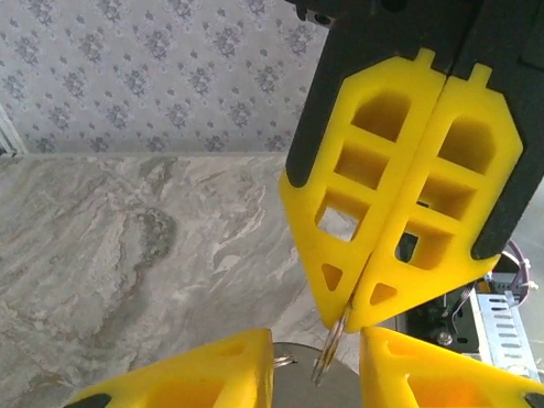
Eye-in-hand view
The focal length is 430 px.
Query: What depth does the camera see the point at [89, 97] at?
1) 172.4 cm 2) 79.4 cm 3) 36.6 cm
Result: 2)
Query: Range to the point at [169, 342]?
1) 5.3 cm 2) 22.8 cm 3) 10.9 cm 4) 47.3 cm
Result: 4)
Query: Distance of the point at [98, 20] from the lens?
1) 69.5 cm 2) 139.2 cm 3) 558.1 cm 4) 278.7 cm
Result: 1)
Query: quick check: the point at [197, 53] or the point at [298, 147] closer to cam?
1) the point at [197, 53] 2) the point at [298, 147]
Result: 2)
